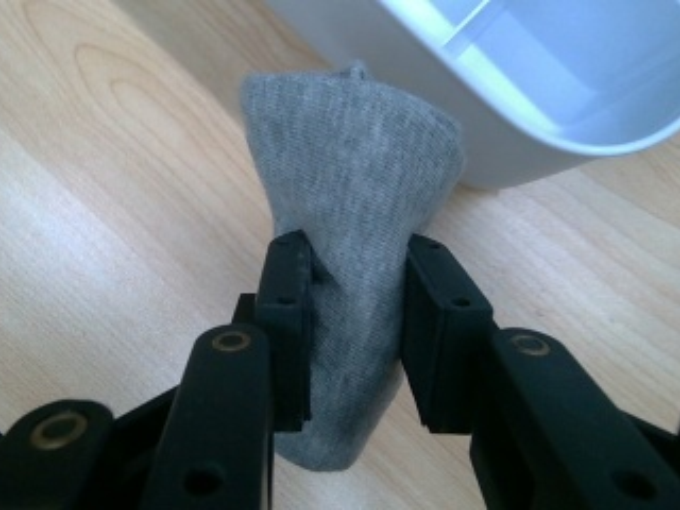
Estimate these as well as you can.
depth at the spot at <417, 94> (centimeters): 14.8
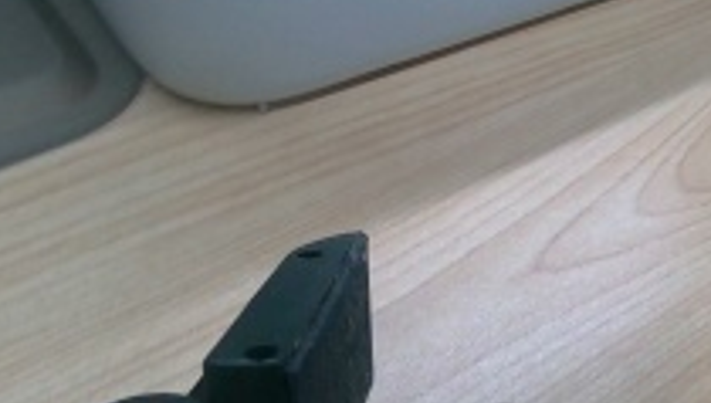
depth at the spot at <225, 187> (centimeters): 16.6
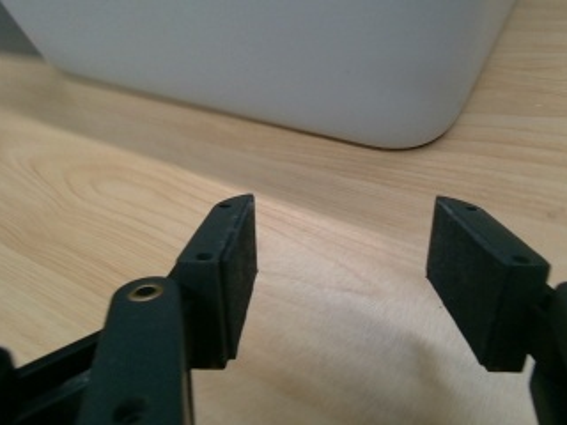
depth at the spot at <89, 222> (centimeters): 18.8
